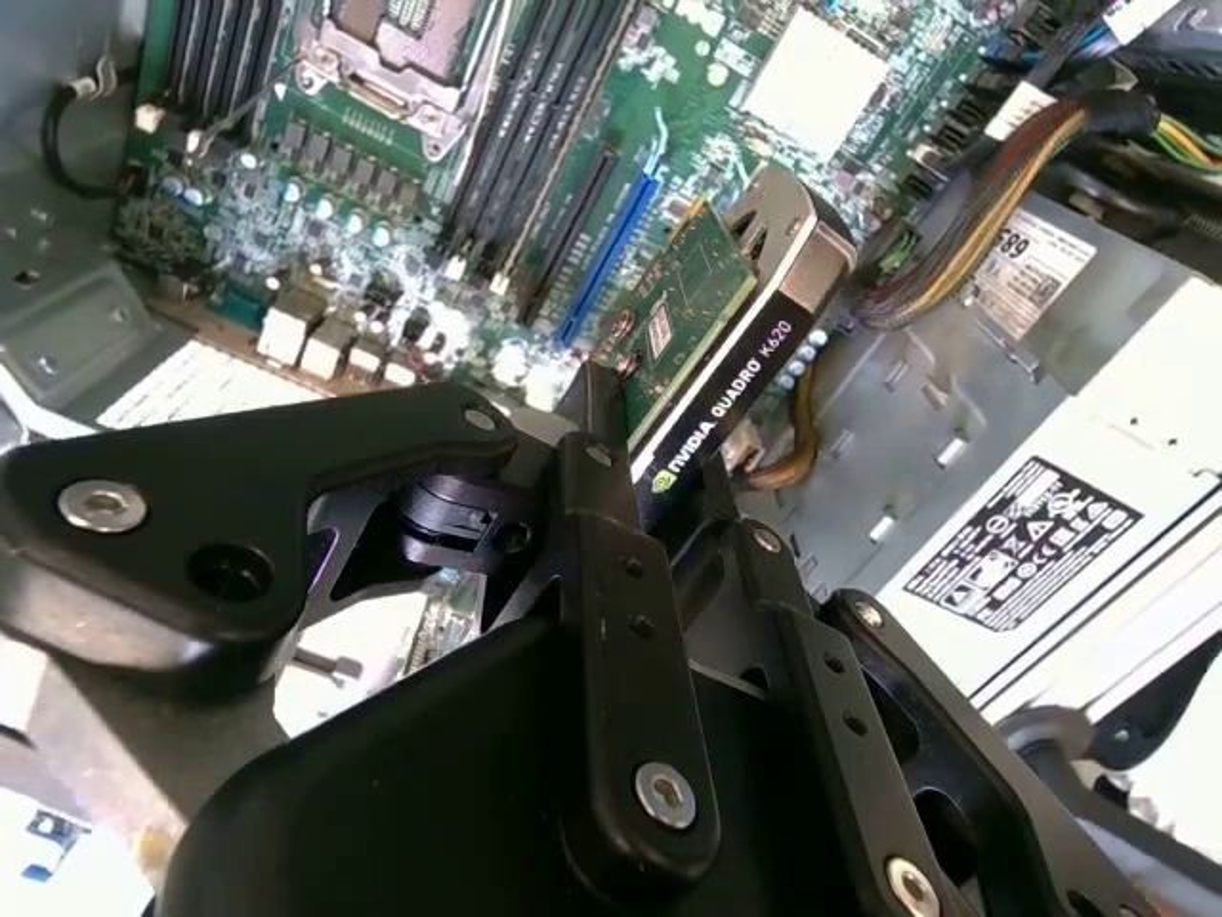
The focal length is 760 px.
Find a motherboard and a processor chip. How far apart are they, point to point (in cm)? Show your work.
Motherboard: at (401, 191), depth: about 33.2 cm
Processor chip: at (816, 85), depth: about 30.9 cm
Difference across the image: about 18.0 cm
Depth difference = 33.2 - 30.9 = 2.3 cm
Distance = sqrt(difference across the image^2 + depth difference^2) = sqrt(18.0^2 + 2.3^2) = 18.1 cm
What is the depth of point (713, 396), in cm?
12.8
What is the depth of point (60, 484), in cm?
6.7
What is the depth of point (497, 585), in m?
0.117
